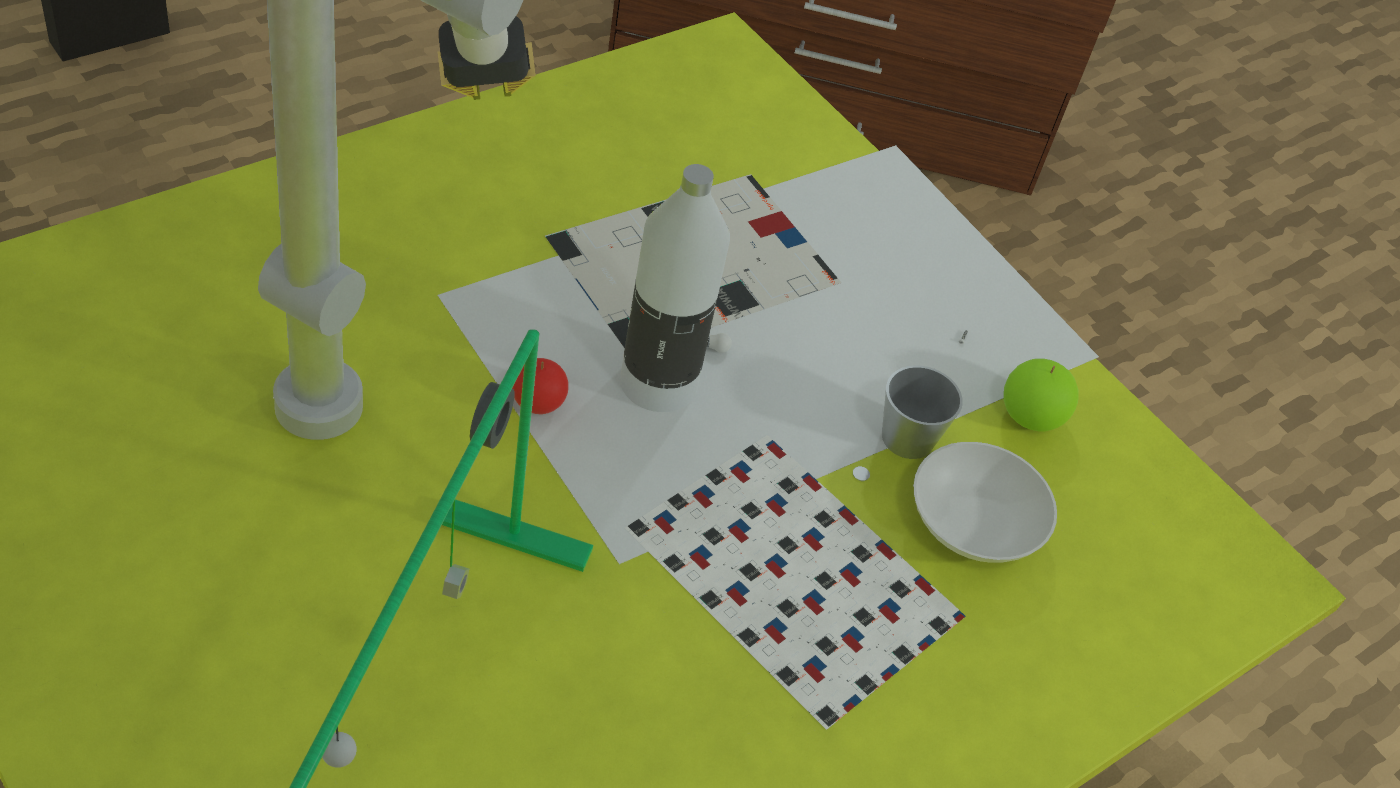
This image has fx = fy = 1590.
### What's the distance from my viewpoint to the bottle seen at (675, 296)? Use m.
1.62

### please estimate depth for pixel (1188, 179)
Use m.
3.23

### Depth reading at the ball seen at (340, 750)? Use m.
1.16

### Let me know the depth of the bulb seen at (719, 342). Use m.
1.81

